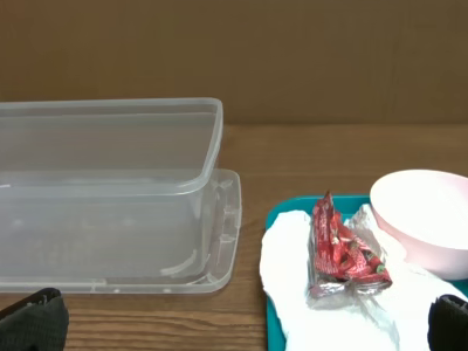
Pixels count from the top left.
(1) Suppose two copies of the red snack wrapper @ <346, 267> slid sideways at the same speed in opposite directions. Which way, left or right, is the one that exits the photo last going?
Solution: left
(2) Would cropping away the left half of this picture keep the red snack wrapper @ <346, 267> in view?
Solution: yes
